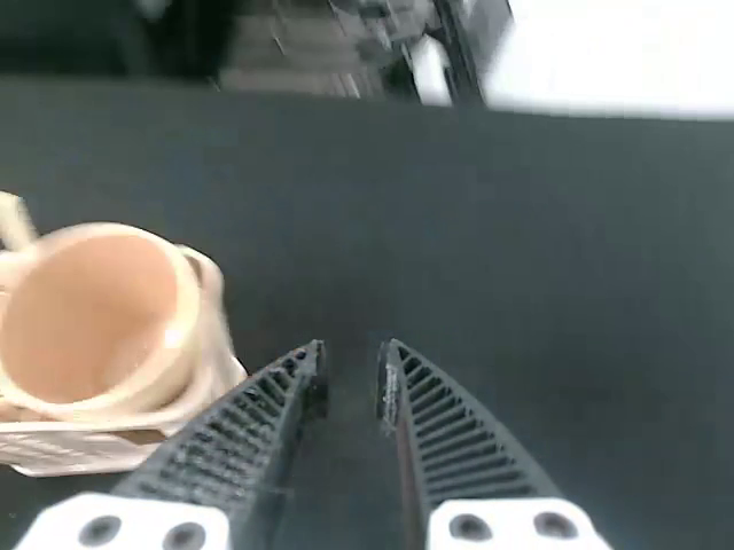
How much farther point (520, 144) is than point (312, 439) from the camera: 116 millimeters.
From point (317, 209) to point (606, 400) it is 252 millimeters.
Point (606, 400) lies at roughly 369 millimeters from the camera.
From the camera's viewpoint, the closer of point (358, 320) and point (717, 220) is point (358, 320).
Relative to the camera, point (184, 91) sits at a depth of 436 millimeters.
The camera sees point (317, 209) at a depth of 405 millimeters.
